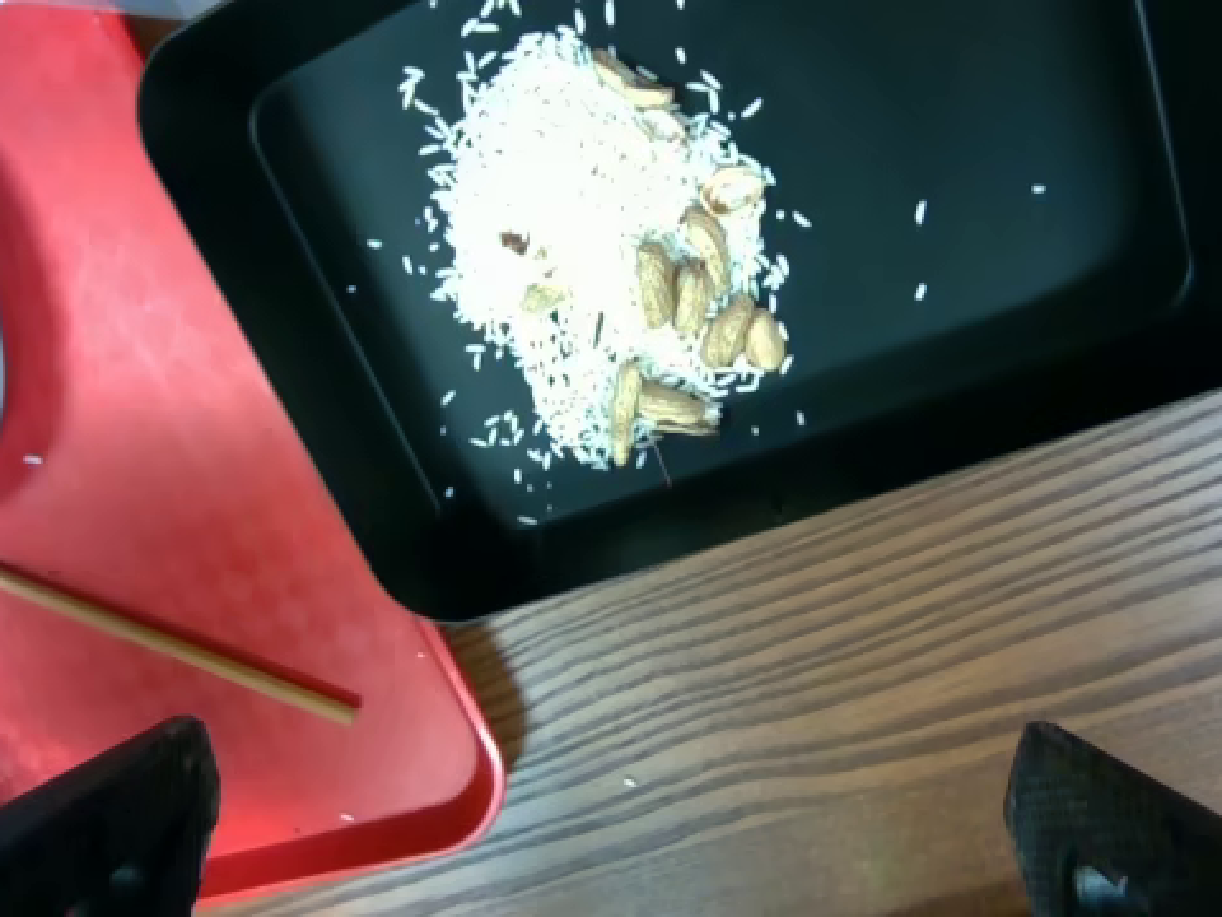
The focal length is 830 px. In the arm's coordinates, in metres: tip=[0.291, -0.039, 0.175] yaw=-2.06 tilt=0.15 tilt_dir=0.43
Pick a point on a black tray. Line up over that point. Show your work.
Black tray: at (1123, 284)
Spot straight below the gripper: (684, 381)
Gap right in the picture ≈ 0.127 m
Gap up in the picture ≈ 0.034 m
Picture right, in the arm's axes = (cos(yaw), sin(yaw)) = (cos(-2.06), sin(-2.06)) = (-0.470, -0.883)
Picture up, in the arm's axes = (-sin(yaw), cos(yaw)) = (0.883, -0.470)
Move = gap right × picture right + gap up × picture up = 0.127 × (-0.470, -0.883) + 0.034 × (0.883, -0.470) = (-0.030, -0.128) m
New position = tip + move = (0.291, -0.039) + (-0.030, -0.128) = (0.261, -0.167) m
Length of the move = √((-0.030)² + (-0.128)²) = 0.131 m
Lined up to begin with (within 0.02 m)? 0.131 ≥ 0.02, so no
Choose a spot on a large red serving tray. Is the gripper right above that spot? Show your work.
Large red serving tray: at (169, 513)
Spot straight below the gripper: (684, 381)
Gap right in the picture ≈ -0.196 m
Gap up in the picture ≈ -0.061 m
Picture right, in the arm's axes = (cos(yaw), sin(yaw)) = (cos(-2.06), sin(-2.06)) = (-0.470, -0.883)
Picture up, in the arm's axes = (-sin(yaw), cos(yaw)) = (0.883, -0.470)
Move = gap right × picture right + gap up × picture up = -0.196 × (-0.470, -0.883) + (-0.061) × (0.883, -0.470) = (0.038, 0.202) m
New position = tip + move = (0.291, -0.039) + (0.038, 0.202) = (0.329, 0.163) m
Length of the move = √(0.038² + 0.202²) = 0.206 m
Lined up (within 0.02 m)? 0.206 ≥ 0.02, so no
